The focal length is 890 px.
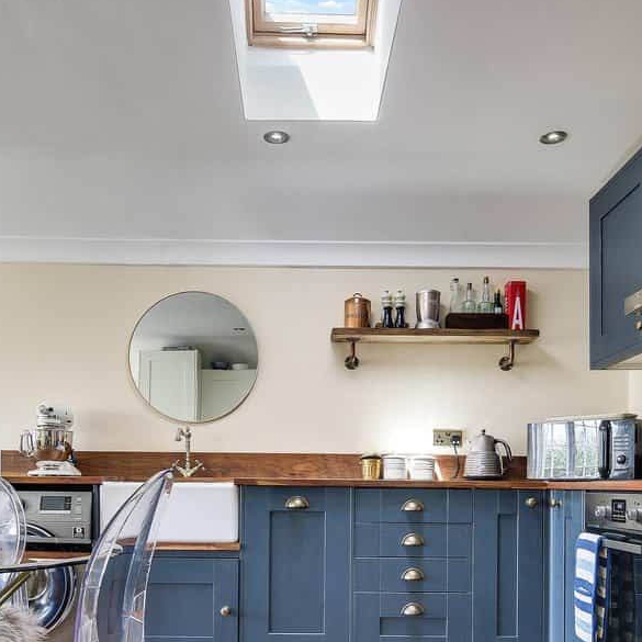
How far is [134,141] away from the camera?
3604mm

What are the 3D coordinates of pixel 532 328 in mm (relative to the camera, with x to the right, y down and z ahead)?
(1100, 42, 4625)

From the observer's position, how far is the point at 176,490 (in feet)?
12.4

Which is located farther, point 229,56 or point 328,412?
point 328,412

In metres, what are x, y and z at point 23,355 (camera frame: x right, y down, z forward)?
(-1.55, 0.18, 4.59)

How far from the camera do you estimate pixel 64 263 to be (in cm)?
467

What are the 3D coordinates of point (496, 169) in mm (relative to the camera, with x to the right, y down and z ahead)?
(758, -652, 3879)

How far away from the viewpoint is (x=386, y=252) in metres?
4.66

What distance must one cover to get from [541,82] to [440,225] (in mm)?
1483

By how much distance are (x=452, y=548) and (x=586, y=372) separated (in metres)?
1.35

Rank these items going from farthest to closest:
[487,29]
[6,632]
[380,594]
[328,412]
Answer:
1. [328,412]
2. [380,594]
3. [487,29]
4. [6,632]

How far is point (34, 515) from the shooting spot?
3871 millimetres

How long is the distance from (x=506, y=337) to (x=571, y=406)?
0.53 m

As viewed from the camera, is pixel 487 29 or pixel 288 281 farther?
pixel 288 281

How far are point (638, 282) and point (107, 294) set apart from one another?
2.71m

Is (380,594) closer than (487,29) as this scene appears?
No

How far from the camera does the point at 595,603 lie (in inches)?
115

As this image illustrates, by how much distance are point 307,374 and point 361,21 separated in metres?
1.89

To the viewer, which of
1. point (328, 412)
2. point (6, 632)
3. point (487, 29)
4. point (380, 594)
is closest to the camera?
point (6, 632)

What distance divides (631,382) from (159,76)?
2.88 meters

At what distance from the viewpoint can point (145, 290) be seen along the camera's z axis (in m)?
4.66

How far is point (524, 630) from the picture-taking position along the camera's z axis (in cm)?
376

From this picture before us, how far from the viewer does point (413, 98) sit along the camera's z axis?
3.18 metres
